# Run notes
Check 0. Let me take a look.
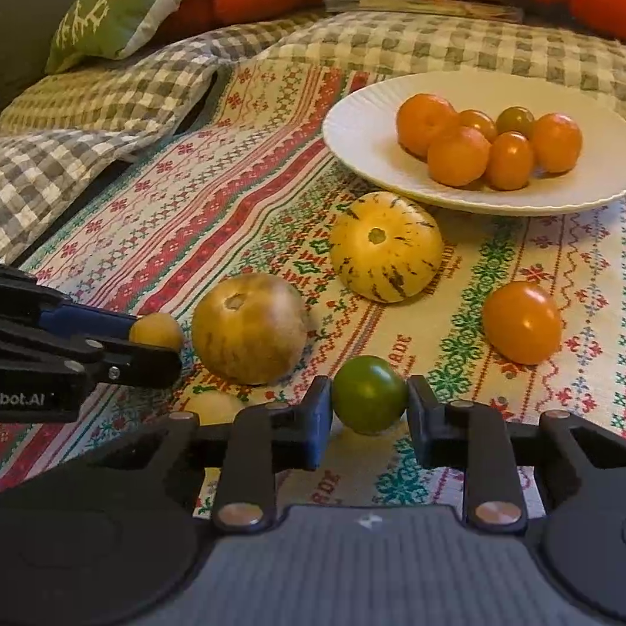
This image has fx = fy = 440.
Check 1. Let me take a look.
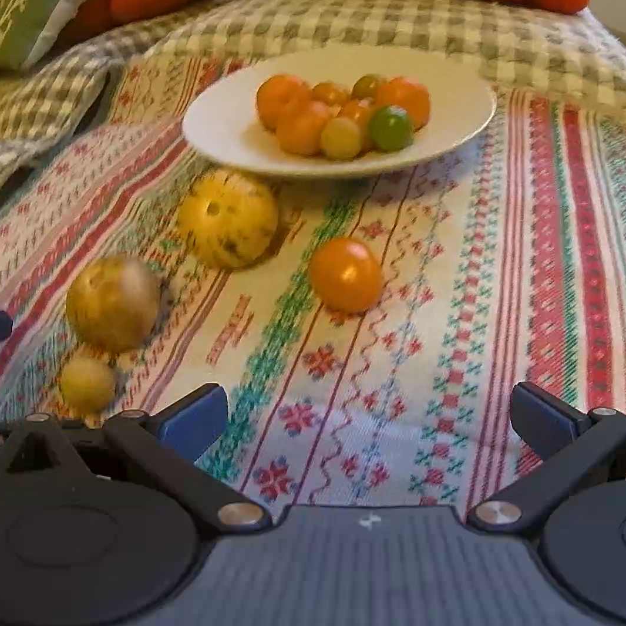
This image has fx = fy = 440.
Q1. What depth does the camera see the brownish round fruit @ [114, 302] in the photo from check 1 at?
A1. 6.8 inches

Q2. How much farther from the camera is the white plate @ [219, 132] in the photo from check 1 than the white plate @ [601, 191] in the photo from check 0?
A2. 2.4 inches

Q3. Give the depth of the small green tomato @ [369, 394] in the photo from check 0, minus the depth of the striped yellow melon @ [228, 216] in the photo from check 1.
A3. -2.6 inches

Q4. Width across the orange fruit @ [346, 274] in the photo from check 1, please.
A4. 1.2 inches

